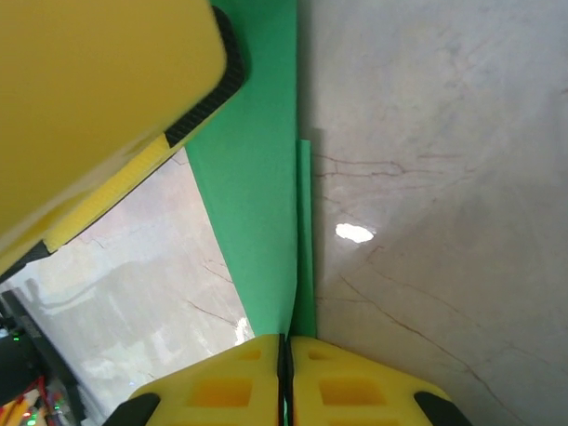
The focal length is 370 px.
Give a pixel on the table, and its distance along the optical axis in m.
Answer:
[434,179], 0.058 m

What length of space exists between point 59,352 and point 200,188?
329mm

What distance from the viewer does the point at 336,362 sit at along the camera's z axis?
0.241 ft

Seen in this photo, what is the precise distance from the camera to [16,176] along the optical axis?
0.03m

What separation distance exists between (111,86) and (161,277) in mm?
111

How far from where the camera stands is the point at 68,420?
0.34 meters

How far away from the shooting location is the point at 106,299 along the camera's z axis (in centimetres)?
18.8

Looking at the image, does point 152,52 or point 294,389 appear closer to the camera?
point 152,52

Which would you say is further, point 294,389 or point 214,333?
point 214,333

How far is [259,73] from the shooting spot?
0.07m

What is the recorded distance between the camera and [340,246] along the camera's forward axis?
2.92 inches

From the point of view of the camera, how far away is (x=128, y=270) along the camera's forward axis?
0.15m

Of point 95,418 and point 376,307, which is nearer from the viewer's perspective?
point 376,307

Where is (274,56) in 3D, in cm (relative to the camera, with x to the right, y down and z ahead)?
(-0.2, -3.0, 6.9)

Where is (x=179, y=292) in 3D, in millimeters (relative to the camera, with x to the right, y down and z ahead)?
(-37, 28, 129)

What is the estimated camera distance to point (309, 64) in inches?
2.63

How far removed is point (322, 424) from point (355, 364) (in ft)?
0.07
